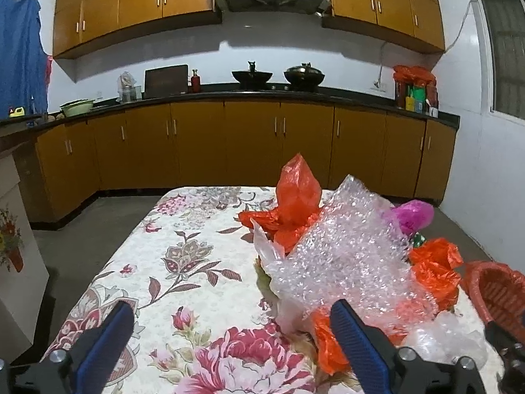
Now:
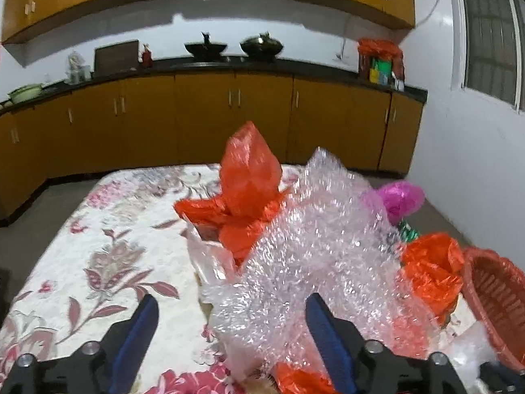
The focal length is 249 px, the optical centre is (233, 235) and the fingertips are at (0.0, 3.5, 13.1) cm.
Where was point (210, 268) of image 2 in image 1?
[271, 252]
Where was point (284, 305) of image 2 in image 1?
[320, 274]
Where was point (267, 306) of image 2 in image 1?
[310, 272]
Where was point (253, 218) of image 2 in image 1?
[300, 224]
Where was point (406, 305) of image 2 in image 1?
[409, 288]
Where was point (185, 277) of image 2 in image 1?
[246, 267]
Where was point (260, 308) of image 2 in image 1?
[305, 272]
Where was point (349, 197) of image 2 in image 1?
[369, 210]
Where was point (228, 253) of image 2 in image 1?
[281, 247]
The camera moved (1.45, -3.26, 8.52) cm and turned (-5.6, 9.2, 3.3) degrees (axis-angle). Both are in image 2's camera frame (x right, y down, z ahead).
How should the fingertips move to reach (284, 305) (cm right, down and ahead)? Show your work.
In image 1: (320, 274)
Lens distortion: small
Without the rotation = (320, 274) rotated by (5.6, -9.2, -3.3) degrees = (278, 245)
Disparity in y = 245 − 305 = -60 px
Pixels from centre = 245 − 235 = 10 px
Depth = (focal length × move down − pixels from centre × move ahead) ÷ disparity = (249 × (-3.26) − 10 × 8.52) ÷ (-60) = (-811.74 − 85.2) ÷ (-60) = -896.94 ÷ (-60) = 14.9 cm
Right of the camera ≈ 3.2 cm
Down from the camera ≈ 4.4 cm
From the fingertips = (right, down, depth) − fingertips = (3.2, 4.4, 14.9) − (0.0, 3.5, 13.1) = (3.2, 0.9, 1.8) cm
Between the fingers? no
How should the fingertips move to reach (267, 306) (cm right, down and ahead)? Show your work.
In image 1: (310, 272)
Lens distortion: small
Without the rotation = (310, 272) rotated by (5.6, -9.2, -3.3) degrees = (269, 243)
Disparity in y = 243 − 306 = -63 px
Pixels from centre = 243 − 235 = 8 px
Depth = (focal length × move down − pixels from centre × move ahead) ÷ disparity = (249 × (-3.26) − 8 × 8.52) ÷ (-63) = (-811.74 − 68.16) ÷ (-63) = -879.9 ÷ (-63) = 14.0 cm
Right of the camera = (x − centre x) × depth ÷ focal length = (267 − 233) × 14.0 ÷ 249 = 1.9 cm
Down from the camera = (y − centre y) × depth ÷ focal length = (306 − 235) × 14.0 ÷ 249 = 4.0 cm
From the fingertips = (right, down, depth) − fingertips = (1.9, 4.0, 14.0) − (0.0, 3.5, 13.1) = (1.9, 0.5, 0.9) cm
Between the fingers? maybe
